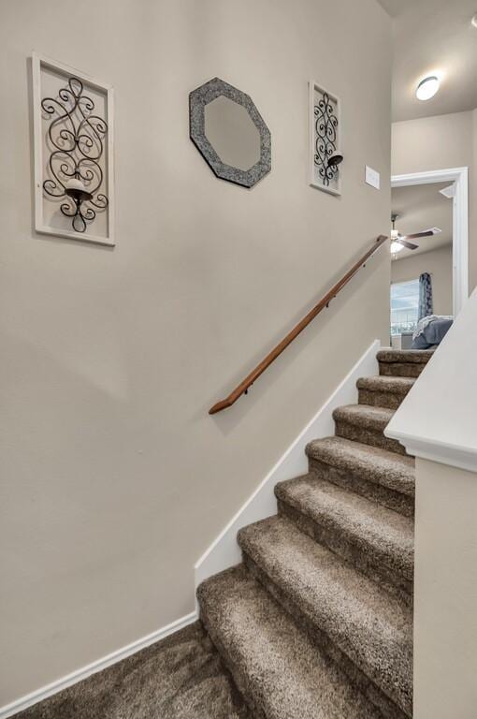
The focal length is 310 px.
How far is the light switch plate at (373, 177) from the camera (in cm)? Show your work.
Edge pixels: (366, 165), (379, 189)
Physical size ≈ 19.2 cm
Size in pixels = √((379 - 366)² + (189 - 165)²) = 27 px
Distance = focal length · physical size / size in pixels = 310 · 19.2 / 27 = 220.4 cm
